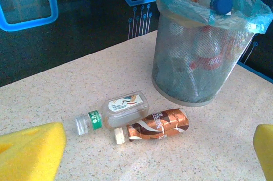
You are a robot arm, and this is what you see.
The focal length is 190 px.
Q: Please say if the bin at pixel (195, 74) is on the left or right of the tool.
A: Hmm, right.
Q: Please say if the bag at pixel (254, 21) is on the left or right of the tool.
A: Hmm, right.
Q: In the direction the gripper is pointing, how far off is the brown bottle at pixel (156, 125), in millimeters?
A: Roughly 235 millimeters ahead of the tips.
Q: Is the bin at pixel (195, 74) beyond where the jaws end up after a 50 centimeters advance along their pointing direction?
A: Nope.
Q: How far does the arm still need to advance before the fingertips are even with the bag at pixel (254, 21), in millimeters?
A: Around 287 millimeters forward.
